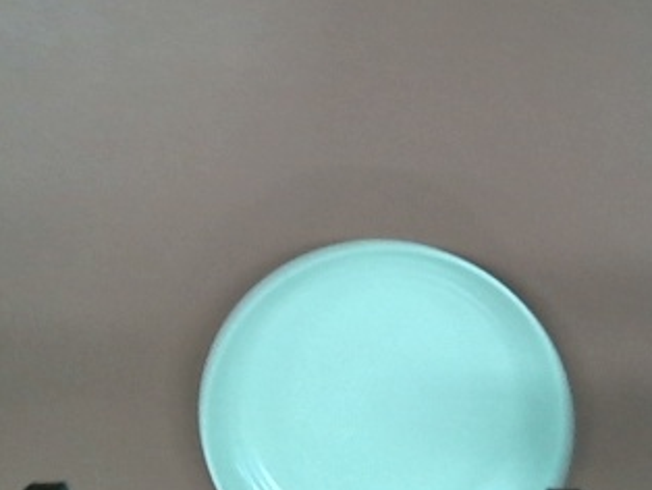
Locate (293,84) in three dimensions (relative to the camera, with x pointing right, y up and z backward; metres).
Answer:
(-0.017, 0.088, -0.438)

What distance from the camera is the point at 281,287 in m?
0.435

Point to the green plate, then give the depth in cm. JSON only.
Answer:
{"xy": [387, 418], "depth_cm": 45.6}

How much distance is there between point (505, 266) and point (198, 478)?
21.7cm

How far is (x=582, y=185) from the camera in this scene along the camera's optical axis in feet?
1.413

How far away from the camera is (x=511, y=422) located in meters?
0.445

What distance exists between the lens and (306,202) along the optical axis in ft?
1.467

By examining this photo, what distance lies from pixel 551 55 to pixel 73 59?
0.262 m

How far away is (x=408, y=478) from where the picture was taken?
460 mm

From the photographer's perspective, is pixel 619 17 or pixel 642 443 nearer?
pixel 619 17

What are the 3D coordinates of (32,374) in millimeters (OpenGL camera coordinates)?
(-171, -75, -479)

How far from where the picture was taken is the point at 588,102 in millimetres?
424

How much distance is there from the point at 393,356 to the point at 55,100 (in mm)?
237

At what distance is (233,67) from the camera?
44.0 centimetres

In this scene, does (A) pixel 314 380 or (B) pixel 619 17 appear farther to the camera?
(A) pixel 314 380

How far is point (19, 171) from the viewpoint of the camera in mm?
461
